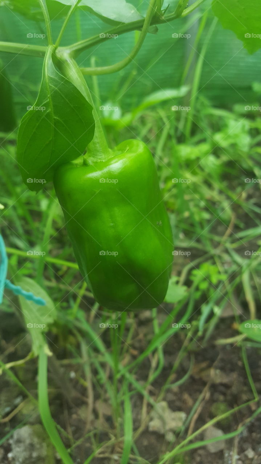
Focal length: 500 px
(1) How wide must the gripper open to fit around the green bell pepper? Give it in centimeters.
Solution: Approximately 6.4 centimetres.
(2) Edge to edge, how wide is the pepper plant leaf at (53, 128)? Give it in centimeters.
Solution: Approximately 4.1 centimetres.
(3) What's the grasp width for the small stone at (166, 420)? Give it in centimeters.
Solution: Approximately 2.8 centimetres.
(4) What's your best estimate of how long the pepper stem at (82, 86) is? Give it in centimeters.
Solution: Approximately 7.0 centimetres.
